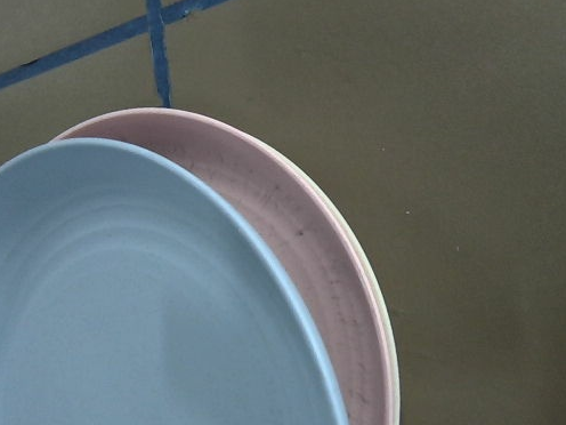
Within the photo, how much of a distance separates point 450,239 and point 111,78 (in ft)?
0.669

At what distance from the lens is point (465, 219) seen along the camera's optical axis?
0.693 ft

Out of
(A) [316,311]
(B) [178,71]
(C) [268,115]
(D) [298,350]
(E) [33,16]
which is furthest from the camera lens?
(E) [33,16]

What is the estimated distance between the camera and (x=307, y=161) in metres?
0.243

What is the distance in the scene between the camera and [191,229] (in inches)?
7.94

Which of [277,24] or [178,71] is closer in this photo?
[277,24]

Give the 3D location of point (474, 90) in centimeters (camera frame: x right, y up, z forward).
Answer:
(7.8, 4.9, 21.2)

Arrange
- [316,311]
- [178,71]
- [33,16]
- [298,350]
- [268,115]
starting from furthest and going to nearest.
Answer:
[33,16] → [178,71] → [268,115] → [316,311] → [298,350]

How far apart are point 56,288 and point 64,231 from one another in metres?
0.026

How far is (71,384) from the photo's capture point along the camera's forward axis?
8.90 inches

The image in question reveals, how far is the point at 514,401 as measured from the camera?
20.1 centimetres

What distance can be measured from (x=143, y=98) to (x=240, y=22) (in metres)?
0.068

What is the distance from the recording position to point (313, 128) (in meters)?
0.242

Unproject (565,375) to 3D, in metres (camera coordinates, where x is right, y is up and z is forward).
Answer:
(0.106, -0.061, 0.193)

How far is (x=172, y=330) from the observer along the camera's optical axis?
0.204 metres

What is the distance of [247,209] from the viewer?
234 mm

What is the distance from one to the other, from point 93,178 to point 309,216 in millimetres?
88

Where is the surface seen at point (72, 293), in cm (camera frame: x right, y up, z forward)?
(-8.9, -3.4, 22.8)

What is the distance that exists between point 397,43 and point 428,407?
15.4 centimetres

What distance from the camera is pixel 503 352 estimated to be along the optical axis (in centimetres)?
20.3

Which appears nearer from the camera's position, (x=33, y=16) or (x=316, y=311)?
(x=316, y=311)

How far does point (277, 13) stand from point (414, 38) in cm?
6.9

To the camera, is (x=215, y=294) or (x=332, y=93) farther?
(x=332, y=93)
